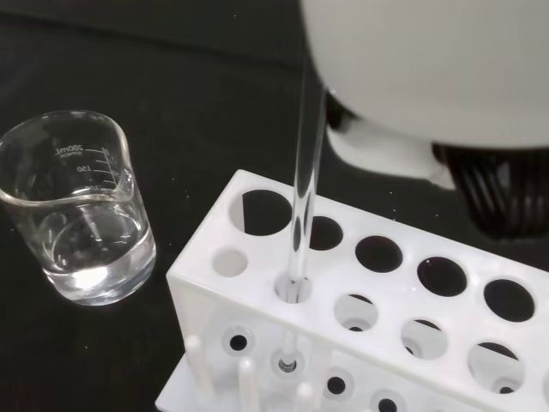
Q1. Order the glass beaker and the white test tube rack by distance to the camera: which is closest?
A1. the white test tube rack

